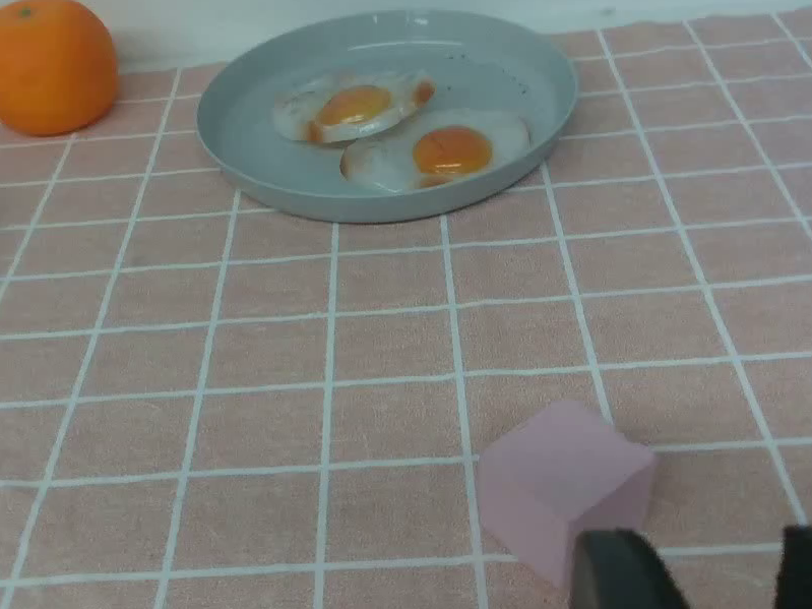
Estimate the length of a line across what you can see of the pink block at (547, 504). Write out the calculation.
Actual size ≈ 5.1 cm
Endpoints: (509, 551), (612, 426)
Size in the image = √((612 - 509)² + (551 - 426)²) = 162 px
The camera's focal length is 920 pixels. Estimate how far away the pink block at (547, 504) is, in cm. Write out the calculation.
Depth = focal length · actual size / size in the image = 920 · 5.1 / 162 = 29.0 cm
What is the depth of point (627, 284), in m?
0.385
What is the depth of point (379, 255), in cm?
41.8
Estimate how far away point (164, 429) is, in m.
0.349
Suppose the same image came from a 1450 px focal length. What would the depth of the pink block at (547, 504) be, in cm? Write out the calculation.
Depth = focal length · actual size / size in the image = 1450 · 5.1 / 162 = 45.6 cm
